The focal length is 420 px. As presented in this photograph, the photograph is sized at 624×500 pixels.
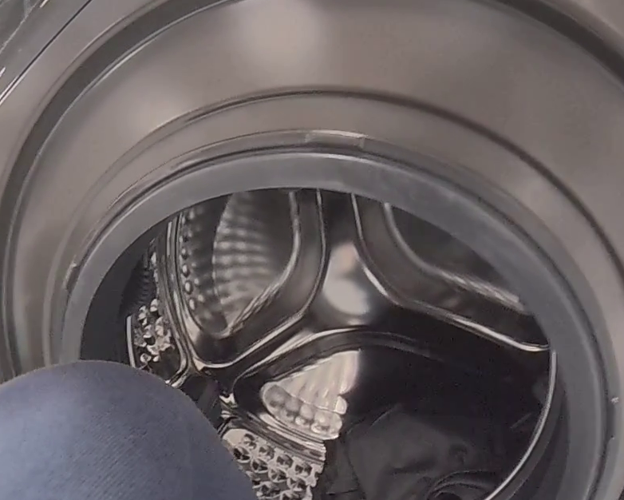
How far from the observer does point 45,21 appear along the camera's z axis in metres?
0.17

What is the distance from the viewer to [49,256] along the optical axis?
220mm

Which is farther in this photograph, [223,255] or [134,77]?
[223,255]

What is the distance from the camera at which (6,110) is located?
191 millimetres

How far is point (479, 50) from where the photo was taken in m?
0.15

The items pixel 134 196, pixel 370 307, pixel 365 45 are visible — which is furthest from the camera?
pixel 370 307

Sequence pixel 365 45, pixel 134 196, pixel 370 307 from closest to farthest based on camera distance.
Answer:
pixel 365 45 < pixel 134 196 < pixel 370 307

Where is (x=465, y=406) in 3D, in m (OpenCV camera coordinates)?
(0.141, 0.130, 0.361)

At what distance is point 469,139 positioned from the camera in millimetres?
161

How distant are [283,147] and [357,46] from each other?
49 mm

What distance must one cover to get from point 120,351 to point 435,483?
0.26 m

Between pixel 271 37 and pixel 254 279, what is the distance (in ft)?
1.21

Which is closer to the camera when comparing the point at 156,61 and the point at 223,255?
the point at 156,61

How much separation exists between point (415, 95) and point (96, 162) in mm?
154

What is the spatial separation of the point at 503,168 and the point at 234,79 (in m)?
0.11

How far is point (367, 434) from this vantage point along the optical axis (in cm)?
35.4

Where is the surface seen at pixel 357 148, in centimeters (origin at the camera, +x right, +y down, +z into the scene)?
(1.9, -3.9, 16.8)

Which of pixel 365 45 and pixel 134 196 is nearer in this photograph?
pixel 365 45

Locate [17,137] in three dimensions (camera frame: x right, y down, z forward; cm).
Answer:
(-16.4, -7.2, 19.7)

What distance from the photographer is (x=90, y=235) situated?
0.21 metres

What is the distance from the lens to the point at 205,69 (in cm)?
17.2

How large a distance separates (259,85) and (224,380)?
18.08 inches

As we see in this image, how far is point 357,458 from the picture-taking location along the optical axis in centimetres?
34.8
